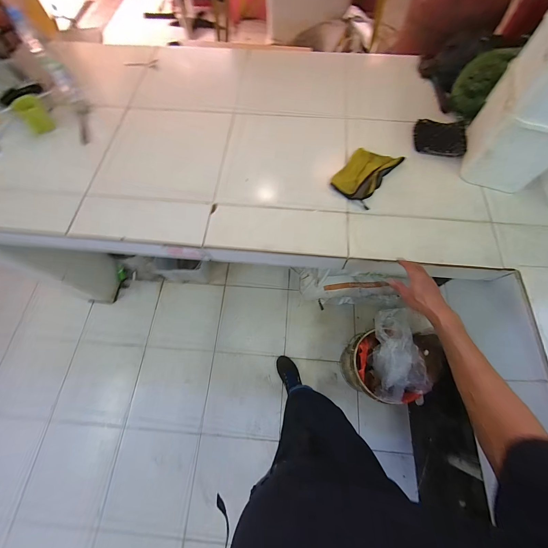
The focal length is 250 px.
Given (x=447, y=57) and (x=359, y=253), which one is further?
(x=447, y=57)

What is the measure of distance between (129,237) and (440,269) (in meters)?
1.012

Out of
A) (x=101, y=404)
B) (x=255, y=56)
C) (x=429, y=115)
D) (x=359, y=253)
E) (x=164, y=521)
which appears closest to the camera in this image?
(x=359, y=253)

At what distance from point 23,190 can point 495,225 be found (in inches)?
61.08

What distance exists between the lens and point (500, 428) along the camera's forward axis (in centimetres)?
34.3

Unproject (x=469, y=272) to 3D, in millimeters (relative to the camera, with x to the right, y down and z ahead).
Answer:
(617, -7, 796)

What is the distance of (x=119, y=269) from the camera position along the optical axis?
1528mm

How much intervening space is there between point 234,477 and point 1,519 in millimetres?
1052

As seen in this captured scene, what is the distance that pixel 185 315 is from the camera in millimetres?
1544

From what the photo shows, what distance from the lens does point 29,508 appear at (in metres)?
1.193

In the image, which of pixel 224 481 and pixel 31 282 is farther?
pixel 31 282

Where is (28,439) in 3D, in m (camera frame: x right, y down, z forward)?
(-1.334, 0.899, 1.406)

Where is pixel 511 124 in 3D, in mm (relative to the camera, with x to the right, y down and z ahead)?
(583, -368, 609)

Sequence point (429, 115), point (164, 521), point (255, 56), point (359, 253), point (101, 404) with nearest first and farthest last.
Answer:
point (359, 253)
point (429, 115)
point (255, 56)
point (164, 521)
point (101, 404)

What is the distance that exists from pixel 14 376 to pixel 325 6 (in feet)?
10.758

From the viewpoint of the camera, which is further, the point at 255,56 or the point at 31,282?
the point at 31,282

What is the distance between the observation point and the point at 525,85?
22.54 inches

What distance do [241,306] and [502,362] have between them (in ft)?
3.877

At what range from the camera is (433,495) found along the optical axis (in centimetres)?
115.7

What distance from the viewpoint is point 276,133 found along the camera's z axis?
33.29 inches

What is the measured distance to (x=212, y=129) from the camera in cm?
86.5

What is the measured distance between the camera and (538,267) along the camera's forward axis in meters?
0.651

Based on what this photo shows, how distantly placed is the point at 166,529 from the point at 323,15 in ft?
11.181
